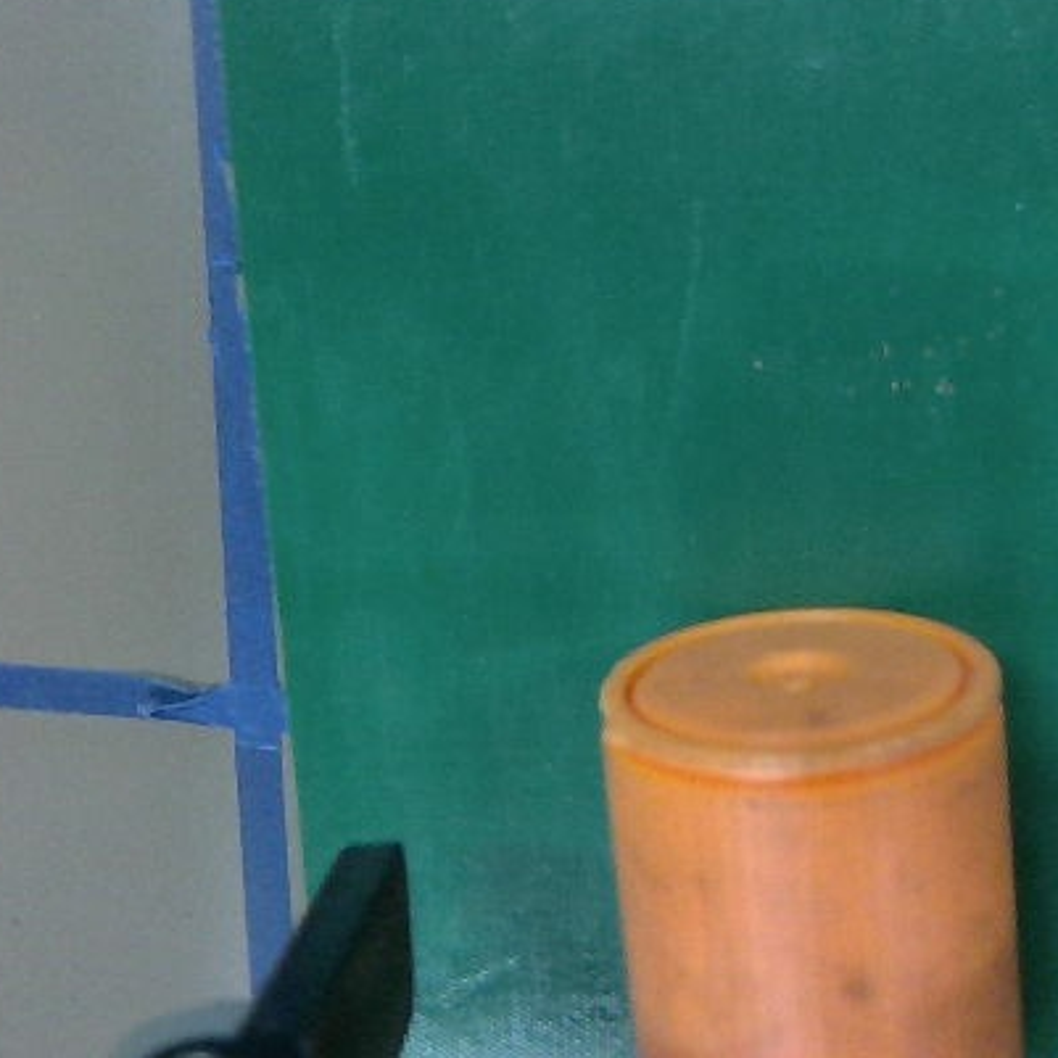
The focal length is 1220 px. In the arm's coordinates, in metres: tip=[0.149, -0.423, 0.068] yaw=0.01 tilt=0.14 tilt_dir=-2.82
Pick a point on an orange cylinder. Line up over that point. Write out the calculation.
Orange cylinder: pixel (803, 755)
Where the gripper would land: (776, 874)
Offset right in the image ≈ 0.004 m
Offset up in the image ≈ 0.028 m
Image right, in the arm's axes = (cos(yaw), sin(yaw)) = (cos(0.01), sin(0.01)) = (1.000, 0.010)
Image up, in the arm's axes = (-sin(yaw), cos(yaw)) = (-0.010, 1.000)
Move = offset right × image right + offset up × image up = 0.004 × (1.000, 0.010) + 0.028 × (-0.010, 1.000) = (0.004, 0.028) m
Target = tip + move = (0.149, -0.423) + (0.004, 0.028) = (0.153, -0.395) m
Length of the move = √(0.004² + 0.028²) = 0.028 m
Lined up before moving (within 0.02 m)? 0.028 ≥ 0.02, so no
